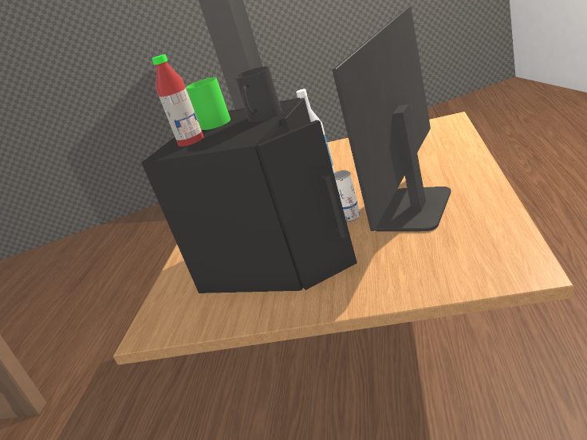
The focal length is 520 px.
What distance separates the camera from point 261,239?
114.8cm

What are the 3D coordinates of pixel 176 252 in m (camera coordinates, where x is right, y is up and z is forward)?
(-0.345, -0.095, 1.537)

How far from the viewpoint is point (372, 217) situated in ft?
3.60

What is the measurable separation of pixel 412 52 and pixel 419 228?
19.17 inches

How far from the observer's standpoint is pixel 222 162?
1.07 meters

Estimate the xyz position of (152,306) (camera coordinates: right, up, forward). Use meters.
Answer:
(-0.353, -0.217, 1.308)

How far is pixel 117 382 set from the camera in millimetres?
2286

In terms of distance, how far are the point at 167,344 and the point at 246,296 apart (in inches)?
8.16

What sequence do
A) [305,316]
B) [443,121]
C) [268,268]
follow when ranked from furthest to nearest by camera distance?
[443,121], [268,268], [305,316]

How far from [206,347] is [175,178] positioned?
0.37 m

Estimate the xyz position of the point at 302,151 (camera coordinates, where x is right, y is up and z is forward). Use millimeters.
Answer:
(19, 141, 1068)

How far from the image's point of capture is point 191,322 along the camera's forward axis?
1.20 m

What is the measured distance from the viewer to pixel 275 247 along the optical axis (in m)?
1.15

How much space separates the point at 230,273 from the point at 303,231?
0.23 metres

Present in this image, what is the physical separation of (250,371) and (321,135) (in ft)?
4.34

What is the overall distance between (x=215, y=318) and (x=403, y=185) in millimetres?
681

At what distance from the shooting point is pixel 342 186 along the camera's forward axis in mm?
1360

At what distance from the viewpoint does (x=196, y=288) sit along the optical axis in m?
1.29

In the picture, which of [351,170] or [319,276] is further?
[351,170]

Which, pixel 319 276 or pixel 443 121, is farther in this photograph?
pixel 443 121

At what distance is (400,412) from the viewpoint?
173.4 centimetres

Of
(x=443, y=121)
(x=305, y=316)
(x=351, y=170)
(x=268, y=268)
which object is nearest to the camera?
(x=305, y=316)
